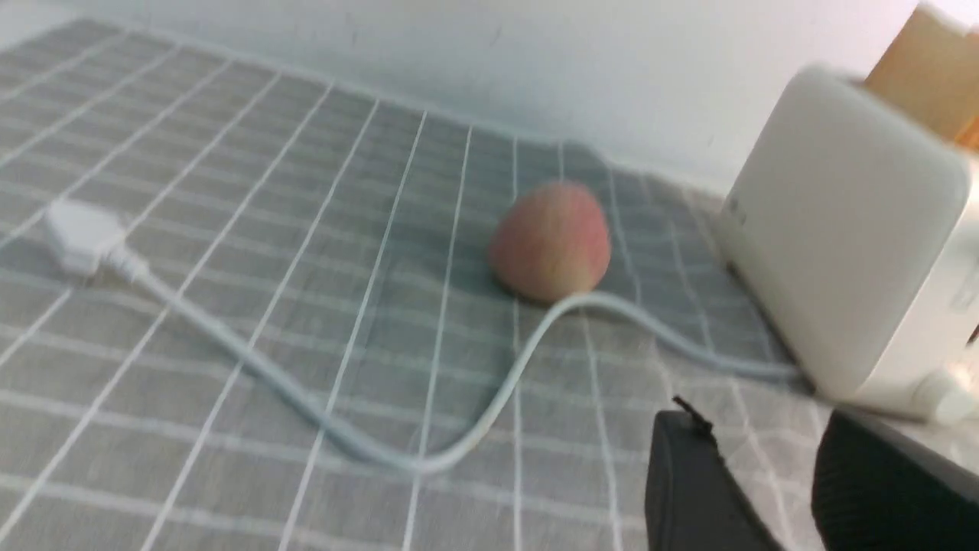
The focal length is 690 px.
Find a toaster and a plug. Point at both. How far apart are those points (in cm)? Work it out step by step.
Toaster: at (841, 229), depth ≈ 44.1 cm
Plug: at (76, 233), depth ≈ 33.5 cm
Offset in the image plane ≈ 42.2 cm
Depth offset = 44.1 - 33.5 = 10.6 cm
Straight-line distance = √(offset in the image plane² + depth offset²) = √(42.2² + 10.6²) = 43.5 cm
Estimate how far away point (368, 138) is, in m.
0.613
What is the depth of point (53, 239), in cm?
33.8
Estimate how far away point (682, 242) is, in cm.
58.1
